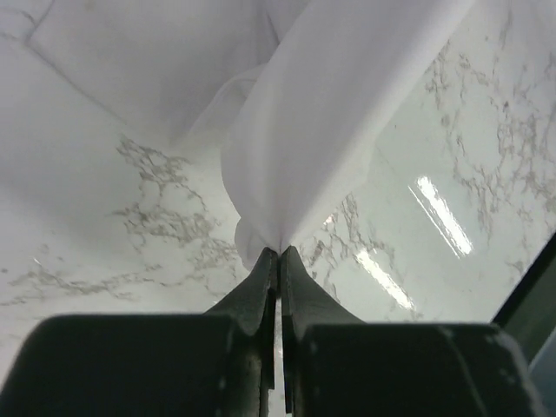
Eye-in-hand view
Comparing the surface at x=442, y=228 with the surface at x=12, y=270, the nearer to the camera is the surface at x=12, y=270.
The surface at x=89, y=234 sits 23.3 cm from the camera.
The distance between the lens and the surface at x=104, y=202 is 23.3 cm.
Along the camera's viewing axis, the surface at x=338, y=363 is 3.1 cm out.
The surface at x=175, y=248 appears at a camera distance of 26.0 cm.
